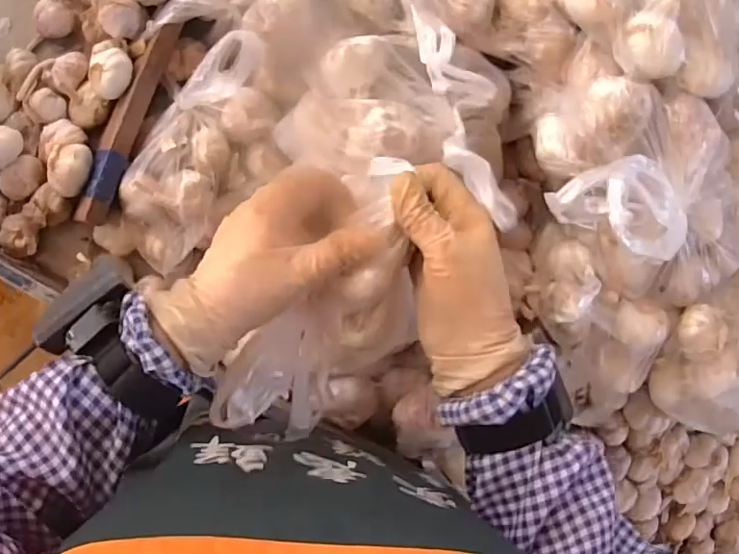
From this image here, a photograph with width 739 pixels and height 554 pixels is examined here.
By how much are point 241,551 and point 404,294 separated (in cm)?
22.3

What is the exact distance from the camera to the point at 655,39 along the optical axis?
0.359m

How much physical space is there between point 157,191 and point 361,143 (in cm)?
17.9

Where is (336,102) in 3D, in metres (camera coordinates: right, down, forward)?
(-0.023, -0.130, 0.430)

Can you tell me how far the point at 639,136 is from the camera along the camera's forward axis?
1.236 ft

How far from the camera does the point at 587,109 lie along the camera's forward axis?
37.7cm

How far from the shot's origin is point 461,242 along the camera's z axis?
336mm

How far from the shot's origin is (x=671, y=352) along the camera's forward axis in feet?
1.419

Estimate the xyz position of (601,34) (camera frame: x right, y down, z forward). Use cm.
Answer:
(17.5, -17.9, 39.1)

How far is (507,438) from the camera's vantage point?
1.175 feet

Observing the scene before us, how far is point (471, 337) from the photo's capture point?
0.336 meters

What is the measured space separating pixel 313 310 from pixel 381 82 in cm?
17.2

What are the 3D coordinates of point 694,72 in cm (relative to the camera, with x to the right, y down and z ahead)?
(24.0, -14.9, 37.0)

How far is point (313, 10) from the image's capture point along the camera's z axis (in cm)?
42.1

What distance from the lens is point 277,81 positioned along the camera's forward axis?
50.4 cm
